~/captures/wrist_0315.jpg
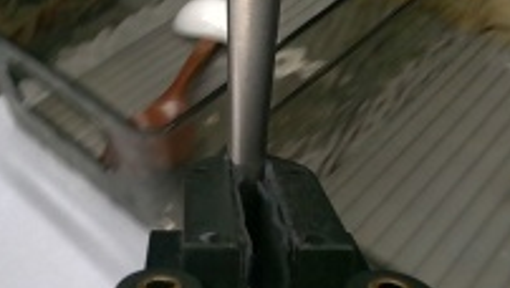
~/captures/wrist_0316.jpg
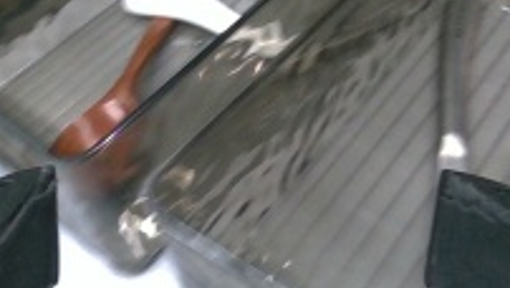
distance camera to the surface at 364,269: 21.3 centimetres
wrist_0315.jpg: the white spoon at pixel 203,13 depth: 36.8 centimetres
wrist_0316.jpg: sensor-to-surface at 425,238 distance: 22.0 centimetres
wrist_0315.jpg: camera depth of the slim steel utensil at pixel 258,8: 8.1 centimetres
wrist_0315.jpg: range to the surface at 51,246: 25.4 centimetres
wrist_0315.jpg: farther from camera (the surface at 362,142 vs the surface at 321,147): The surface at 362,142
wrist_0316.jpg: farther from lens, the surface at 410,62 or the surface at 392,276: The surface at 410,62
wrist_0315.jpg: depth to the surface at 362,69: 24.9 centimetres
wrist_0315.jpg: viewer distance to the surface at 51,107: 33.1 centimetres
